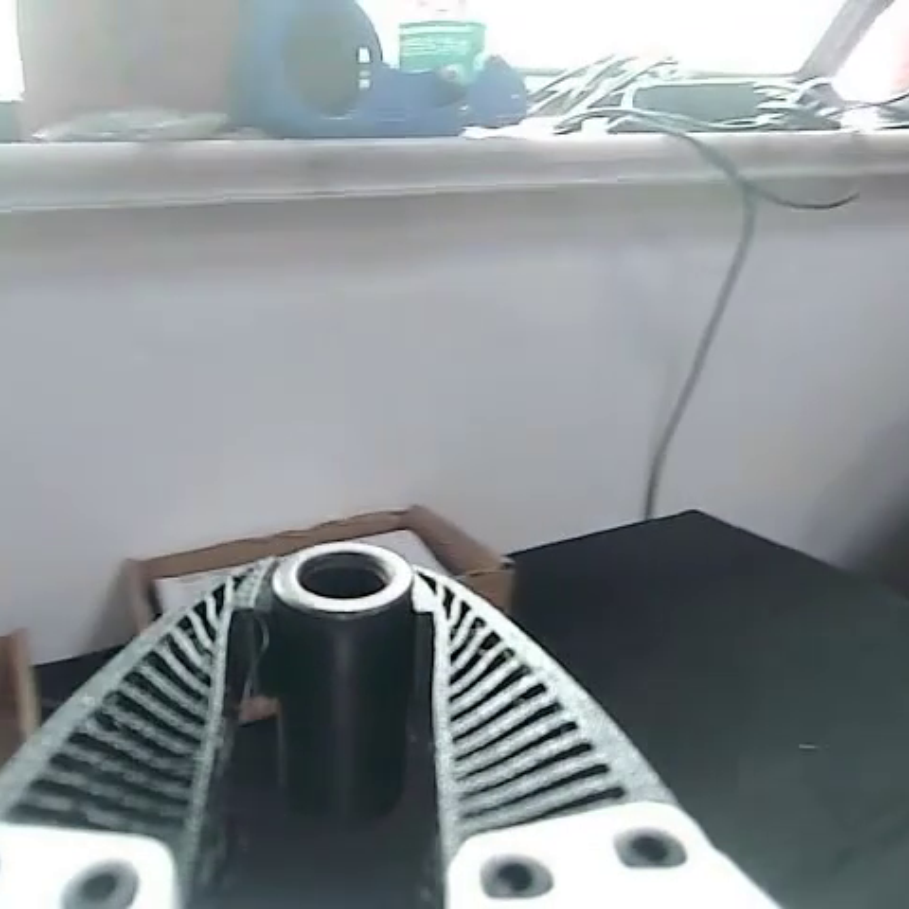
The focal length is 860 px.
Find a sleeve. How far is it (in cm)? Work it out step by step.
Location: (343, 701)
Edge pixels: (328, 816), (339, 544)
Span in pixels = sqrt((339 - 328)^2 + (816 - 544)^2) = 272 px
Actual span: about 4.0 cm
Distance from the camera = focal length * actual span / span in pixels = 860 * 4.0 / 272 = 12.6 cm
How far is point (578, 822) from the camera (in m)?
0.081
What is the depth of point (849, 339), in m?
0.673
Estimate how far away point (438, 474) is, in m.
0.544
